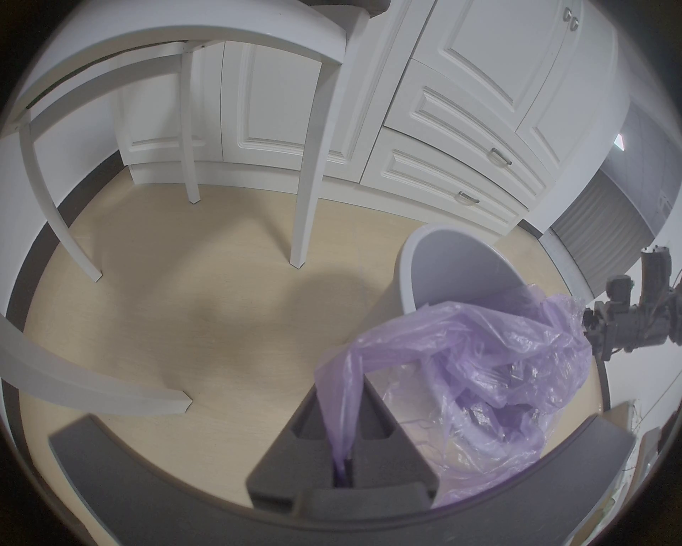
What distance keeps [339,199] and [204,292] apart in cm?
46.4

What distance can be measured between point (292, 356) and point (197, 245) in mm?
323

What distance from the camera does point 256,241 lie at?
0.40m

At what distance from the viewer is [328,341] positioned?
1.037 feet

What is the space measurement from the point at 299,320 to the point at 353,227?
0.32 metres

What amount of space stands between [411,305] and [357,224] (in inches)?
18.39

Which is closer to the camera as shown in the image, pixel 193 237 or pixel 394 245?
pixel 193 237

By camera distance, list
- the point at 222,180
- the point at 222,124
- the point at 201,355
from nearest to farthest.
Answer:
the point at 201,355 < the point at 222,124 < the point at 222,180

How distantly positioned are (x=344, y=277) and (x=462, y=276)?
24.2cm

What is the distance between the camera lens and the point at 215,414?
196 millimetres

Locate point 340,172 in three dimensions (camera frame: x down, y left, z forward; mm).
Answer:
(-290, 2, 487)

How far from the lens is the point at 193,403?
193 millimetres

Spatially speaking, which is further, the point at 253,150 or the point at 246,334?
the point at 253,150

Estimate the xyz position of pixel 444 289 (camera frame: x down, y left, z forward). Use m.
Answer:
(0.024, -0.153, 0.249)

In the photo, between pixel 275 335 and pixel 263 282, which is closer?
pixel 275 335

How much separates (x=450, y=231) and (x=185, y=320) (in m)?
0.42

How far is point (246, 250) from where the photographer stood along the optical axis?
0.38m

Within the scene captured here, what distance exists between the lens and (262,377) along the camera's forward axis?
0.823 ft

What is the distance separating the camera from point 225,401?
0.695 ft

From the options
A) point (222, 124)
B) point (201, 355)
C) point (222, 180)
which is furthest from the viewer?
point (222, 180)

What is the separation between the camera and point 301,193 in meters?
0.25

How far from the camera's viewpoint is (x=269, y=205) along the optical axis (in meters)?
0.48

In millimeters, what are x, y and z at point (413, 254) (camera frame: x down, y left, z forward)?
(-15, -57, 139)
